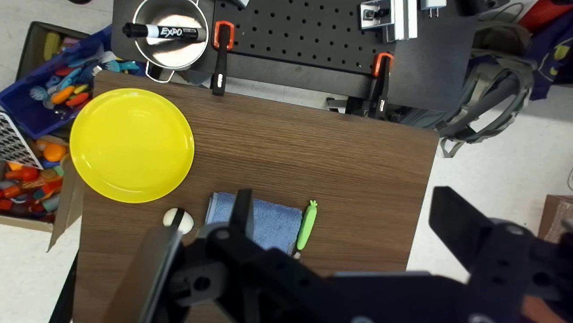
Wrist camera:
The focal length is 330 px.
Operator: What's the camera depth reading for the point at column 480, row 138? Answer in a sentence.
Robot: From the lens, the point at column 480, row 138 is about 124.8 centimetres away.
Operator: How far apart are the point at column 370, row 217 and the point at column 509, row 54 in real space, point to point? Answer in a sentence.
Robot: The point at column 370, row 217 and the point at column 509, row 54 are 94.8 centimetres apart.
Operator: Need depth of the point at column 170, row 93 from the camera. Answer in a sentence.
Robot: The point at column 170, row 93 sits 54.6 centimetres from the camera.
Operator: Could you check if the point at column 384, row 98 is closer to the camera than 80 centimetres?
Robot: Yes
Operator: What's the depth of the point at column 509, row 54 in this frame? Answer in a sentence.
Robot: In this image, the depth of the point at column 509, row 54 is roughly 116.7 centimetres.
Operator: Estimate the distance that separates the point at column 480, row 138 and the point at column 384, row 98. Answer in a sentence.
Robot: distance from the point at column 480, row 138 to the point at column 384, row 98 is roughly 90.8 centimetres
